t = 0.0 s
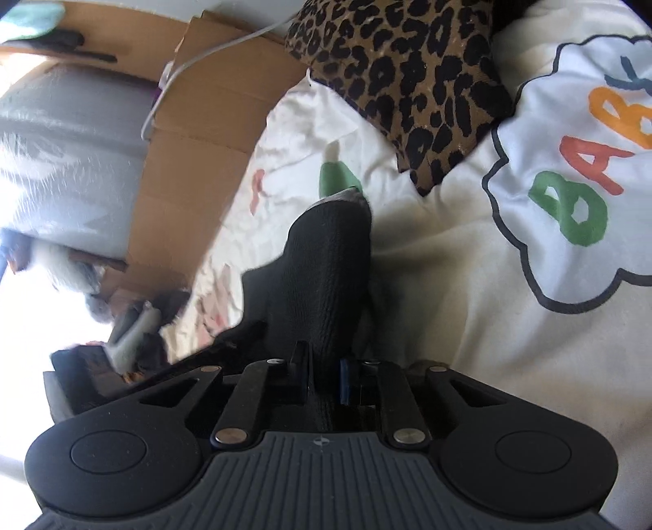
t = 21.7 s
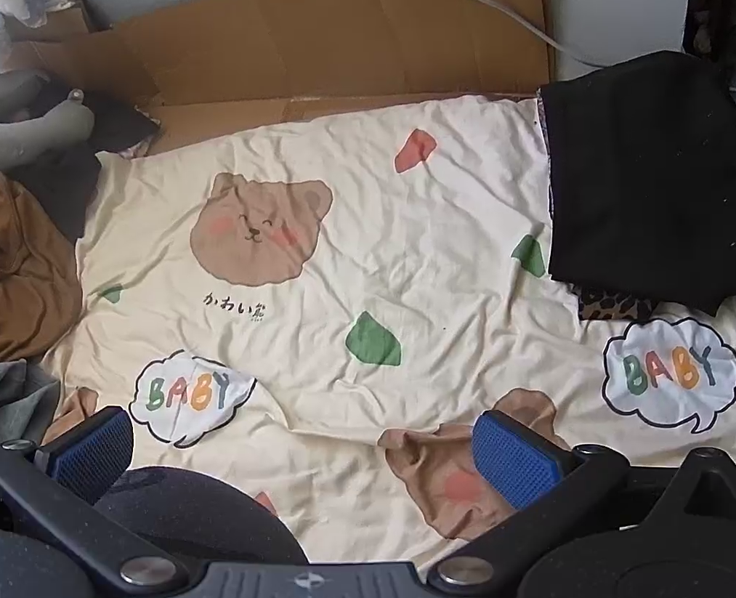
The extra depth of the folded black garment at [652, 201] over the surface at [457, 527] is 73 mm.
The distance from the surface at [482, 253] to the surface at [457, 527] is 319 mm.
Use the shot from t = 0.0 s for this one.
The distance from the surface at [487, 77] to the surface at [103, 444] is 206 mm.
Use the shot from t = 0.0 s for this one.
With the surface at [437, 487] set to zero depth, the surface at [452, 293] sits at 106 mm.
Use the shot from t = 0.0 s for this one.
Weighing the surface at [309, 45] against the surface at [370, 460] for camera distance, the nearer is the surface at [370, 460].
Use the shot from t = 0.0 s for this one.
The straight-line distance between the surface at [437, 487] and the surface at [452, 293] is 120 mm.
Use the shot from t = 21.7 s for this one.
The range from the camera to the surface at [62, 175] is 810 mm.
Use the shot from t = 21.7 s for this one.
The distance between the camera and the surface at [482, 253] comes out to 643 mm.
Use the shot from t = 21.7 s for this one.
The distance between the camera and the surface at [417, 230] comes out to 685 mm.
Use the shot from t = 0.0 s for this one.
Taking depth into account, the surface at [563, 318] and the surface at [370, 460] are 102 mm apart.
